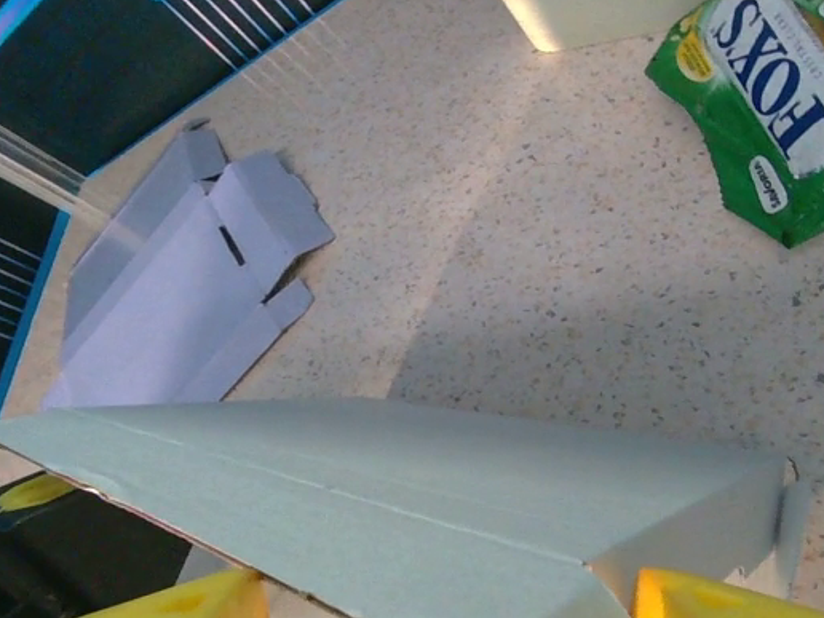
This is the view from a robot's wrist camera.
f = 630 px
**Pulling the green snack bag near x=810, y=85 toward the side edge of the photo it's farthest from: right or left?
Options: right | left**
left

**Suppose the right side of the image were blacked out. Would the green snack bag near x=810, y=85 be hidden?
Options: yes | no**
yes

